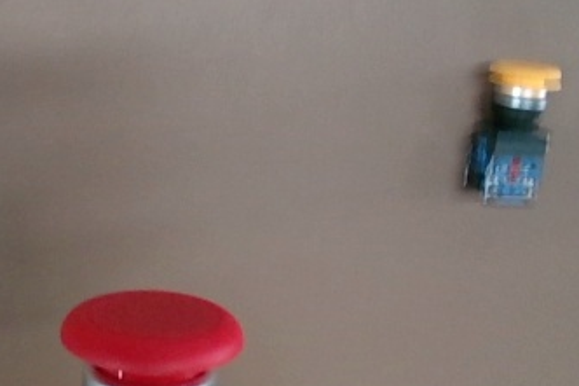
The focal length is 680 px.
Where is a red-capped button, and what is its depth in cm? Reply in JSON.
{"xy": [154, 337], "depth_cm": 13.7}
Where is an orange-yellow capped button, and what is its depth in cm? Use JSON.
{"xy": [511, 131], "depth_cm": 38.9}
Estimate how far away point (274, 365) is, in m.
0.449
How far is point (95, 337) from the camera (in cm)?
13.8
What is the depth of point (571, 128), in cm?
41.7
